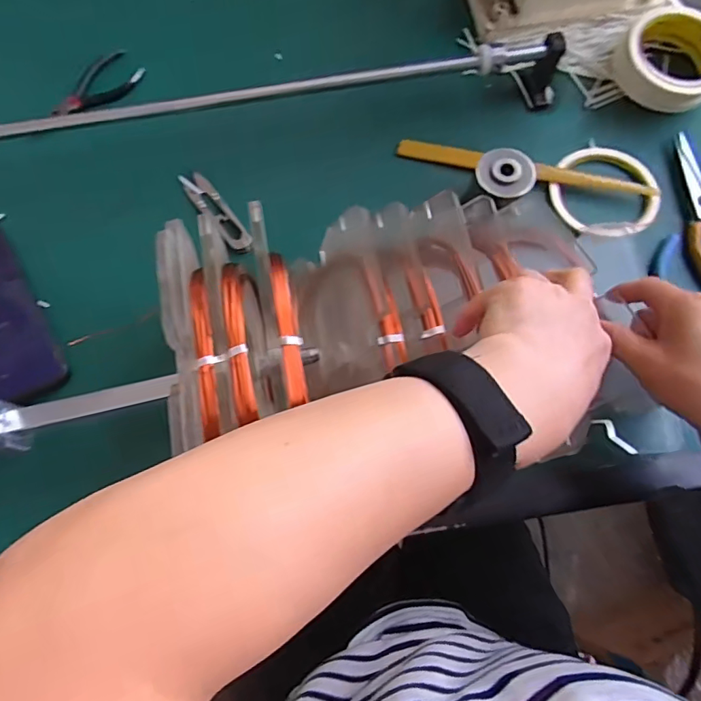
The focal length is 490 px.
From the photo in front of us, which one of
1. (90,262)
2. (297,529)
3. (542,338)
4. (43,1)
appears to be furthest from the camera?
(43,1)

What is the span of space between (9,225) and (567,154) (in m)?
0.628

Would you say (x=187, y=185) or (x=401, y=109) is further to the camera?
(x=401, y=109)

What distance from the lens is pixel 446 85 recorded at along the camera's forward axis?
516 millimetres

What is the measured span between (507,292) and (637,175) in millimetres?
309

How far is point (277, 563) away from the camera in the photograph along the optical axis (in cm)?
14.3

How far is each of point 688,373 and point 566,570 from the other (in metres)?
0.994

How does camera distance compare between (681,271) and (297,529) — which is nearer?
(297,529)

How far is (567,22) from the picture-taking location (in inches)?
20.30

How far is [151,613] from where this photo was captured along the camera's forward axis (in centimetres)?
12.1

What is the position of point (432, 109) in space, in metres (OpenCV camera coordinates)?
(0.083, -0.245, 0.526)

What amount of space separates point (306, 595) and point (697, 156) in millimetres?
535

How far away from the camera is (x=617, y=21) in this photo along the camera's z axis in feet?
1.730

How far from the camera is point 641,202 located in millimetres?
456

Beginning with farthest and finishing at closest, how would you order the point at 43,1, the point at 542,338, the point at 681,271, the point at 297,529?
1. the point at 43,1
2. the point at 681,271
3. the point at 542,338
4. the point at 297,529

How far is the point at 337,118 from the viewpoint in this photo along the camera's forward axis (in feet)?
1.833

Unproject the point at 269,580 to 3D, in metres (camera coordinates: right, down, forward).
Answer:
(-0.024, 0.068, 0.140)

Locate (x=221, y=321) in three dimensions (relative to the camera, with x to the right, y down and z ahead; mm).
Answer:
(-80, -17, 302)

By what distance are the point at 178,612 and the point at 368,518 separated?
2.51 inches

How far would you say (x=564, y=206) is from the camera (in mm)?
457

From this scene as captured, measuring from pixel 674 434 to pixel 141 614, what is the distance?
1.247 feet

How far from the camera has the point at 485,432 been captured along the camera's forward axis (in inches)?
7.17
